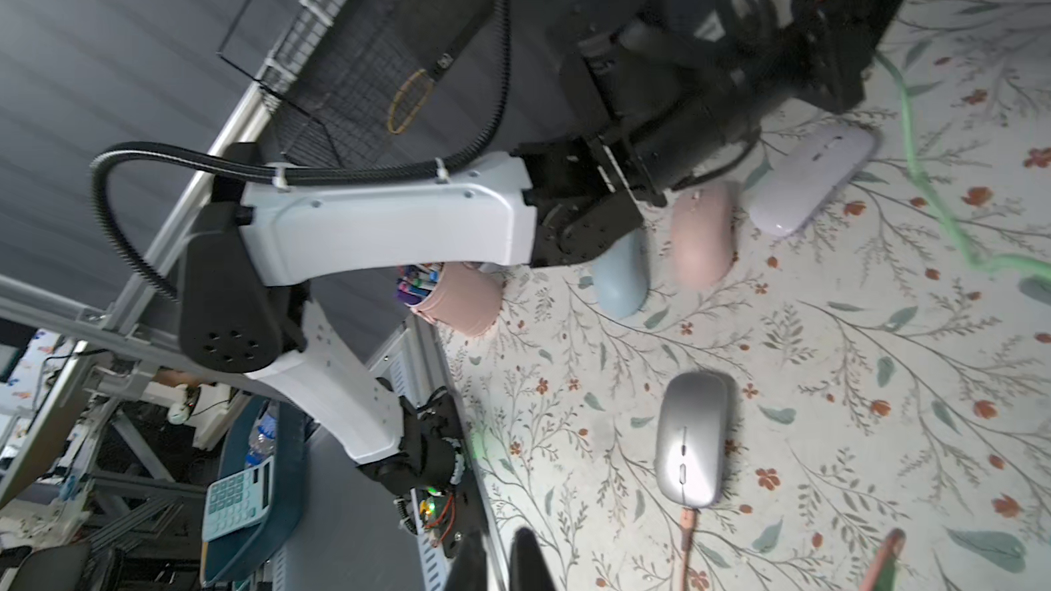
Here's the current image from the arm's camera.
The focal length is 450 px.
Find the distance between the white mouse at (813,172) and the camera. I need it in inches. Approx. 15.9 inches.
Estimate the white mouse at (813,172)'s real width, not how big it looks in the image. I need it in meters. Approx. 0.057 meters.
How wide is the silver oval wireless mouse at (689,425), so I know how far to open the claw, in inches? Approx. 2.1 inches.
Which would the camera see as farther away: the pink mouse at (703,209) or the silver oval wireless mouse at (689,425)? The pink mouse.
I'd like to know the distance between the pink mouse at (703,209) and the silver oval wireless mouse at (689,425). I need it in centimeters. Approx. 20.5 centimeters.
